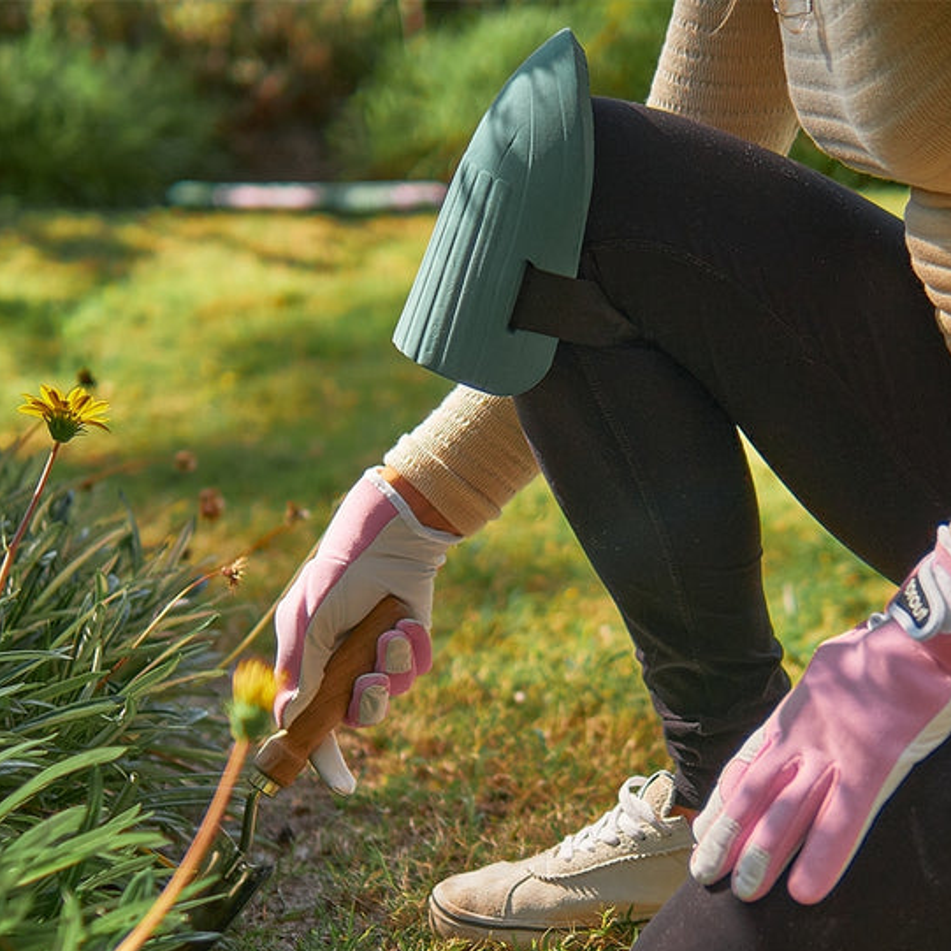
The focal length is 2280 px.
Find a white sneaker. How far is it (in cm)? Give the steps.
Location: (575, 876)
Endpoints: (435, 932), (688, 827)
Size in the image = √((688 - 435)² + (932 - 827)²) = 274 px
Actual size ≈ 15.4 cm
Depth = focal length × actual size / size in the image = 2280 × 15.4 / 274 = 128.1 cm
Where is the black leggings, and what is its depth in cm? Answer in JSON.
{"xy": [876, 475], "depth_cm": 114.0}
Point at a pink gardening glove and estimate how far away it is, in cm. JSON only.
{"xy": [860, 728], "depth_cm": 101.8}
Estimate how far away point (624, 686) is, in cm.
164.2
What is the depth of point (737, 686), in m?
1.238
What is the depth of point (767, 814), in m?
1.027
